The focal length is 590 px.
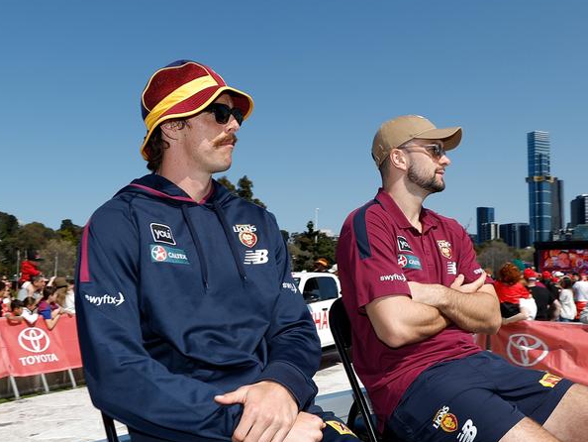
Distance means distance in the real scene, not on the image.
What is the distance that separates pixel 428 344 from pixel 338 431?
0.83 meters

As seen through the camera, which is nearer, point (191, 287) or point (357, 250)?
point (191, 287)

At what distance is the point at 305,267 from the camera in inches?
2054

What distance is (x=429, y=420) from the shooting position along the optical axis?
7.67ft

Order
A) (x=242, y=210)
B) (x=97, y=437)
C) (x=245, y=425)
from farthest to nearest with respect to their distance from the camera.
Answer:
(x=97, y=437), (x=242, y=210), (x=245, y=425)

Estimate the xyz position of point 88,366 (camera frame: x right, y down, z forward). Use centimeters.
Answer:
(-63, 45, 181)

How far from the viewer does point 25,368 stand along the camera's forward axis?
9590mm

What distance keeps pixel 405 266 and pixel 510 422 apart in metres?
0.86

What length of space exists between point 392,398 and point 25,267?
39.6ft

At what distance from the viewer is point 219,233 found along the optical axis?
2200 millimetres

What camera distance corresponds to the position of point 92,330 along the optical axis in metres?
1.79

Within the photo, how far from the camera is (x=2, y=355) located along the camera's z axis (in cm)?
928

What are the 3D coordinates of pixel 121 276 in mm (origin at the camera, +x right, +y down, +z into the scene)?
(-561, 178, 1904)

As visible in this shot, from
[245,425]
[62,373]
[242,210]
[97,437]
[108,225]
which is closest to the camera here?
[245,425]

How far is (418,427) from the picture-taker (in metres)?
2.37

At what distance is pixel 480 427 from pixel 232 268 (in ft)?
3.59

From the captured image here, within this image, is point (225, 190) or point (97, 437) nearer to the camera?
point (225, 190)

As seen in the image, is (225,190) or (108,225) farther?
(225,190)

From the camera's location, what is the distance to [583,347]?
749 centimetres

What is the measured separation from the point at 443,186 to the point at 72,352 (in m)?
9.05

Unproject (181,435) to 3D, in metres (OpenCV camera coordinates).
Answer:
(-0.33, 0.63, 1.72)

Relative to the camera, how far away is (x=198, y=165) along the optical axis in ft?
7.67

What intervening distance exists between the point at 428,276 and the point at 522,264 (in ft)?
38.1
